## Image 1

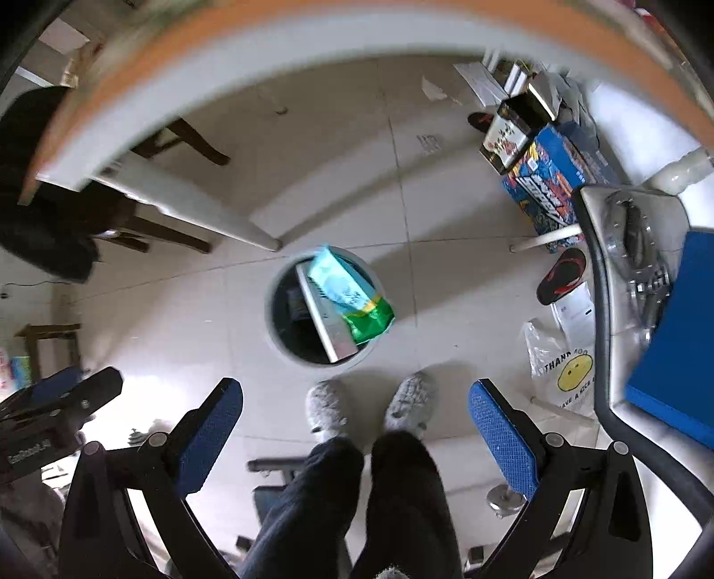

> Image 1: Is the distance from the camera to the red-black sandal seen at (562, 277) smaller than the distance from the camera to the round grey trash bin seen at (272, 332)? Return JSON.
{"answer": false}
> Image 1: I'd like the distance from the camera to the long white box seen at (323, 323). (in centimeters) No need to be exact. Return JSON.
{"answer_cm": 51}
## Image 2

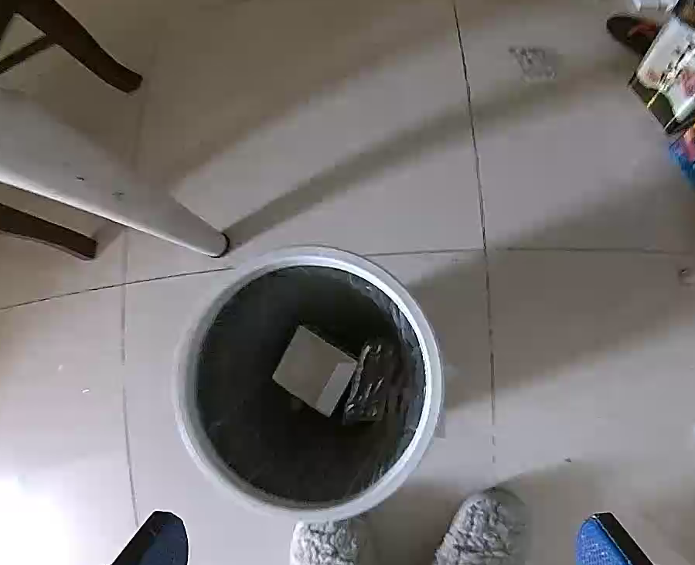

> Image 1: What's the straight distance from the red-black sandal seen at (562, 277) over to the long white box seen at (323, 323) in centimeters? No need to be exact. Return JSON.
{"answer_cm": 73}
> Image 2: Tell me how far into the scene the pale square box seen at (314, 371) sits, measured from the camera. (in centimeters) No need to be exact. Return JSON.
{"answer_cm": 55}
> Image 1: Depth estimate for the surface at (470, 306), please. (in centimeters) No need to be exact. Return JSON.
{"answer_cm": 74}
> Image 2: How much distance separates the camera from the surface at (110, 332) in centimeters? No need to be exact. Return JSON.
{"answer_cm": 76}
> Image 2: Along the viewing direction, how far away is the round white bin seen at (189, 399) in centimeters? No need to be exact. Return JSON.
{"answer_cm": 43}
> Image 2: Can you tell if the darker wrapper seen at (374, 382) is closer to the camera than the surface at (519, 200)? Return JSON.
{"answer": true}
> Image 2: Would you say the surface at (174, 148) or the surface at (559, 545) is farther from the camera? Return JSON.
{"answer": "surface at (174, 148)"}
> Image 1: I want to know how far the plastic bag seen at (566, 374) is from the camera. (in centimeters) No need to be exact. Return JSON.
{"answer_cm": 59}
